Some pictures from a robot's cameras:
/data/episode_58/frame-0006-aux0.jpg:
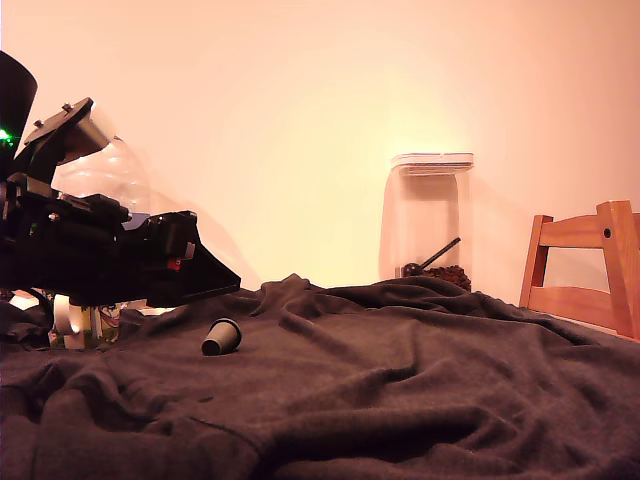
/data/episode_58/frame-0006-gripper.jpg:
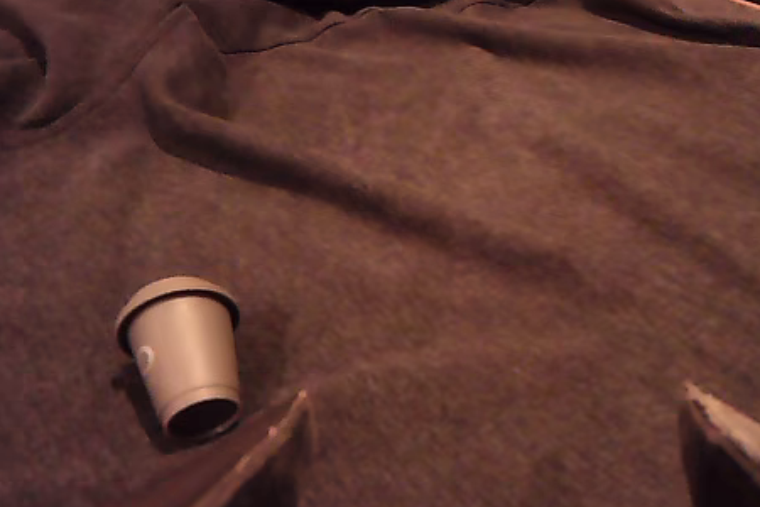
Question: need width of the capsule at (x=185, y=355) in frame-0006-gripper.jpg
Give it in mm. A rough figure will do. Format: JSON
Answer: {"result_mm": 29}

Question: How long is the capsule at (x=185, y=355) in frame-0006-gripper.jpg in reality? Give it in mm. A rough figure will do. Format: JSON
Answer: {"result_mm": 48}

